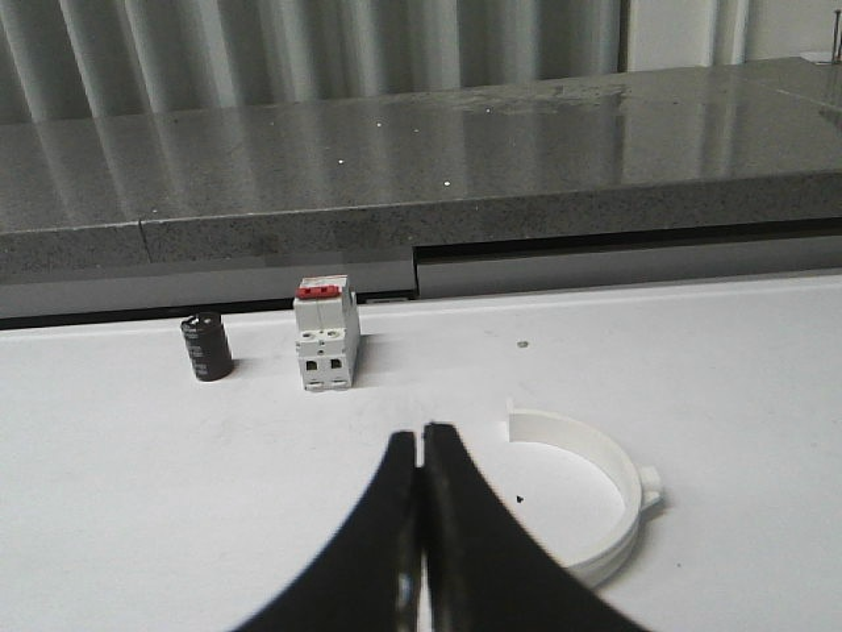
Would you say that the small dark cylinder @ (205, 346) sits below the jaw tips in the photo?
No.
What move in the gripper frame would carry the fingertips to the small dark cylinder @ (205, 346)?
163 mm left, 132 mm down, 344 mm forward.
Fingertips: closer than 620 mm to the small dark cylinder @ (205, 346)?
Yes.
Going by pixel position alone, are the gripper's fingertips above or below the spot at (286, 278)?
Below.
